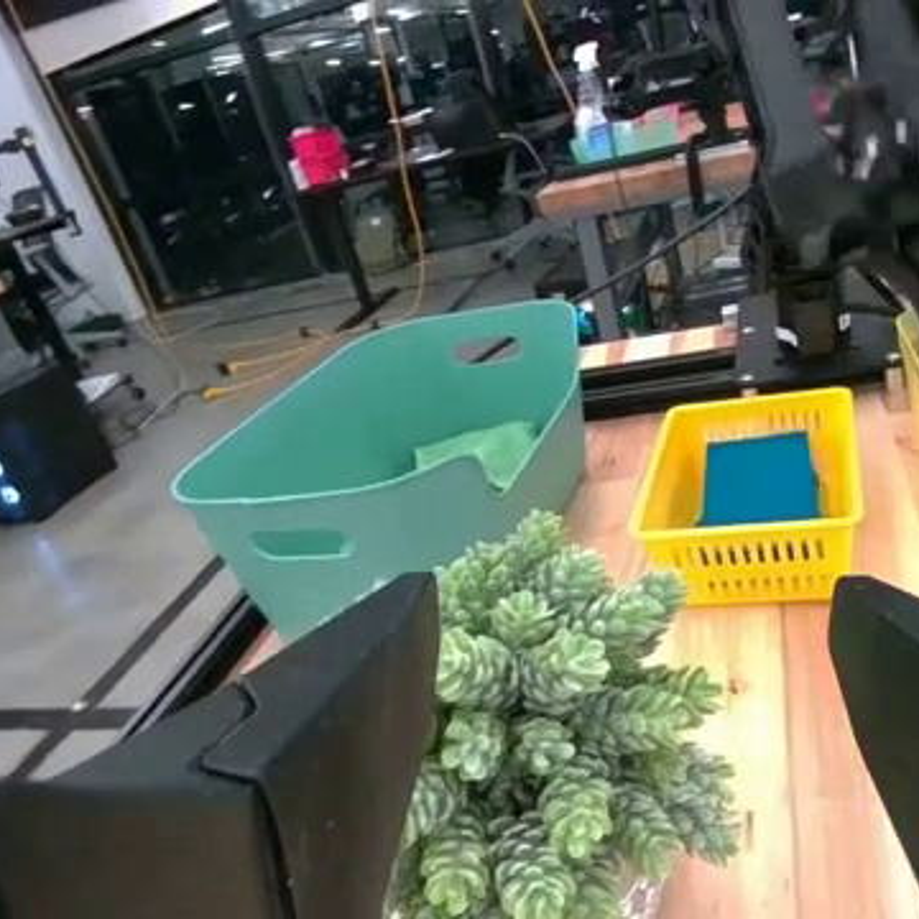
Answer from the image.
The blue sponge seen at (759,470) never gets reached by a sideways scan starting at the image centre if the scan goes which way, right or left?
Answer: left
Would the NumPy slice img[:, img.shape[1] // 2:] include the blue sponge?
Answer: yes
